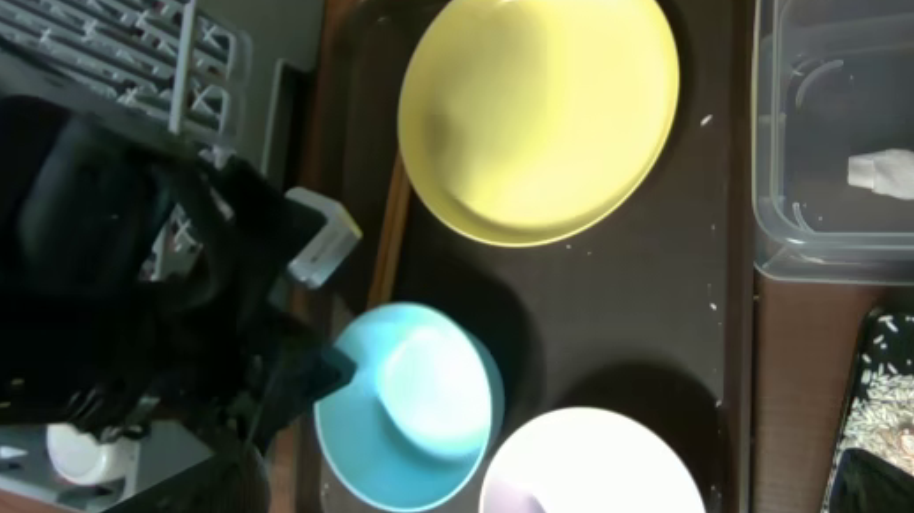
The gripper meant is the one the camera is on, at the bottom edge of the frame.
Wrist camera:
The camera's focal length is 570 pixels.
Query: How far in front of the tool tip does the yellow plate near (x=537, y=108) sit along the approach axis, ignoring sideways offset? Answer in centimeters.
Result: That'd be 30.8 centimeters.
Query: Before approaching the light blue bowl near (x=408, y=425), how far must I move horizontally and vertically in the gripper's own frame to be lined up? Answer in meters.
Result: Shift 0.090 meters to the left and 0.168 meters down.
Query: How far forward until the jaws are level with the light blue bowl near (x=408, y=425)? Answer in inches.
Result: The light blue bowl near (x=408, y=425): 9.2 inches.
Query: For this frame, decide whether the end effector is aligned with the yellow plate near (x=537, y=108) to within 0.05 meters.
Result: yep
